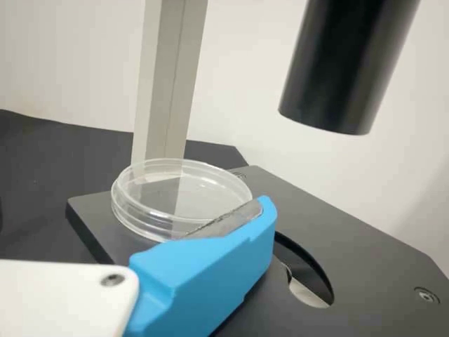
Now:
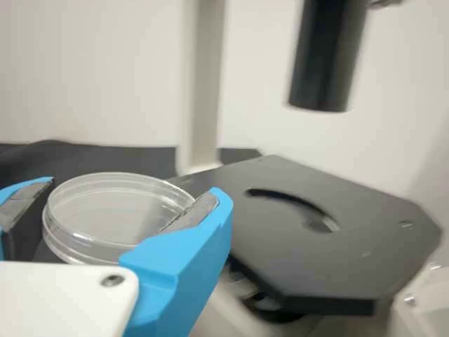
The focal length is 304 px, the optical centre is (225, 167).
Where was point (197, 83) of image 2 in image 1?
[158, 59]
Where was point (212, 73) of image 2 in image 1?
[181, 47]
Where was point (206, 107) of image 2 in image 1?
[169, 93]
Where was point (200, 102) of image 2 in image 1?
[160, 86]
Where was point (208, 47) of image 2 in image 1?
[176, 10]
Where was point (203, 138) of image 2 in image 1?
[162, 134]
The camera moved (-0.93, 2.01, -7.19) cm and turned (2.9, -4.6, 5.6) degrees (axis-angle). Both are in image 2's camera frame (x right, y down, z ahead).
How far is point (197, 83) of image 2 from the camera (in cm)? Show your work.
Same point in image 1: (158, 59)
Lens distortion: small
Without the rotation = (158, 59) rotated by (-2.9, 4.6, -5.6) degrees = (175, 83)
Shift in x = 175 - 197 = -22 px
Pixels from centre = 175 - 225 = -50 px
Depth = (focal length * move right - pixels from centre * move ahead) / shift = (304 * (-0.93) - (-50) * (-7.19)) / (-22) = (-282.72 - 359.5) / (-22) = -642.22 / (-22) = 29.2 cm
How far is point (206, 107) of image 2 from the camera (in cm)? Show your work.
Same point in image 1: (169, 93)
Lens distortion: small
Without the rotation = (169, 93) rotated by (-2.9, 4.6, -5.6) degrees = (188, 114)
Shift in x = 188 - 206 = -18 px
Pixels from centre = 188 - 225 = -37 px
Depth = (focal length * move right - pixels from centre * move ahead) / shift = (304 * (-0.93) - (-37) * (-7.19)) / (-18) = (-282.72 - 266.03) / (-18) = -548.75 / (-18) = 30.5 cm
